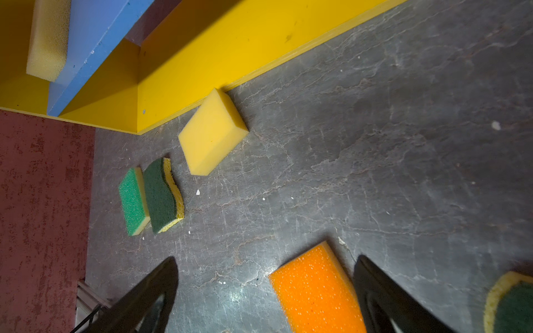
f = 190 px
(1) Looking through the gripper camera, what's the vertical distance between the gripper's aim line and the blue board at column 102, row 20 in cm?
Solution: up 12
(2) How big is the sideways gap from the hand to the bright green sponge at column 132, row 185, and which way in cm?
Solution: left 27
(3) How far to go forward till I'm level with the orange-topped sponge at column 313, row 287 in cm? Leave out the unit.
Solution: 4
(4) Which ways, and how much each, should the gripper shift so its fingertips land on the yellow sponge at column 215, row 130 in cm?
Solution: left 6 / up 1 / forward 17
(5) Could you tell me the side and height adjustment to line the gripper up with the orange-topped sponge at column 313, row 287 in cm?
Solution: right 5 / down 8
(6) Is the blue board to the gripper's left or to its right?
Solution: left
(7) Compute the distance along the gripper's forward axis from the finger tips to the blue board. [cm] Leave out the unit.
Solution: 15
